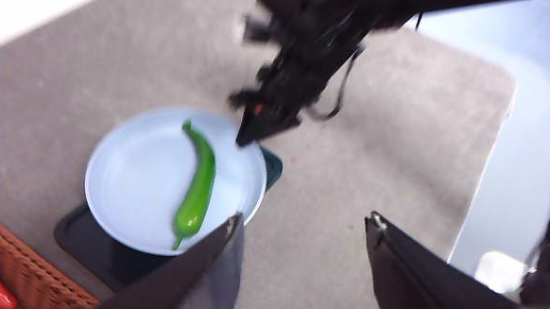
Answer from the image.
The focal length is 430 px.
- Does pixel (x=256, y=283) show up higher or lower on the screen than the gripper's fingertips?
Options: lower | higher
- lower
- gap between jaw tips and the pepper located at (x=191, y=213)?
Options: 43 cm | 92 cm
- 43 cm
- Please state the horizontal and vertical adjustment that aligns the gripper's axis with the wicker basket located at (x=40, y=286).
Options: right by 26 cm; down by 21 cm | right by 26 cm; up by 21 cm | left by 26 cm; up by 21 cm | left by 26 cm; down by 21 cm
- left by 26 cm; down by 21 cm
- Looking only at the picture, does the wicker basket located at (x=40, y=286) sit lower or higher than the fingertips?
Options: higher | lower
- lower
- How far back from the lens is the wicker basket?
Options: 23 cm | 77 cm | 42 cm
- 42 cm
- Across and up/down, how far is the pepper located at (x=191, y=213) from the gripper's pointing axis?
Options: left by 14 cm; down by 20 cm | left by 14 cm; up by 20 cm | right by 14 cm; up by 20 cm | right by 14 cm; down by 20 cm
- left by 14 cm; down by 20 cm
